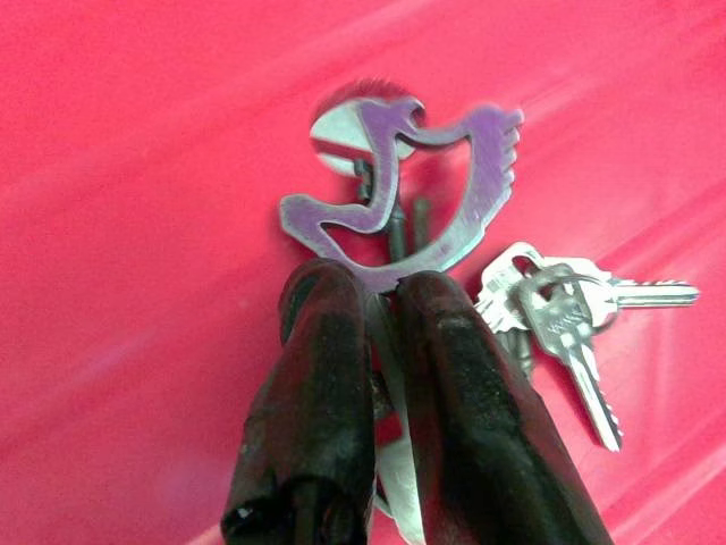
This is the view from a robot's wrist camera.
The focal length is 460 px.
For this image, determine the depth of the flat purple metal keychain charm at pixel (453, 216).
The depth is 4.8 in.

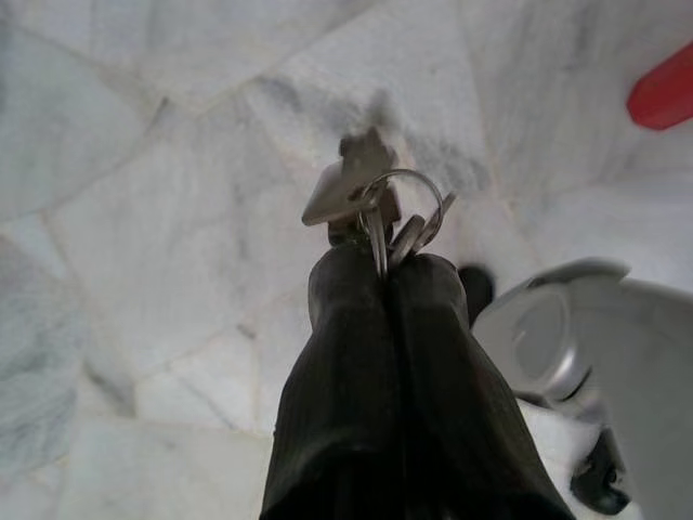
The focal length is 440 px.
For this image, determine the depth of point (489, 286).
The depth is 25.7 in.

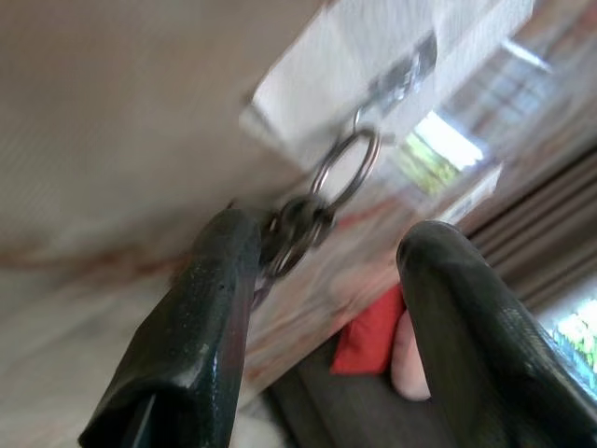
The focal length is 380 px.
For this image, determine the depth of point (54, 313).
The depth is 4.6 in.

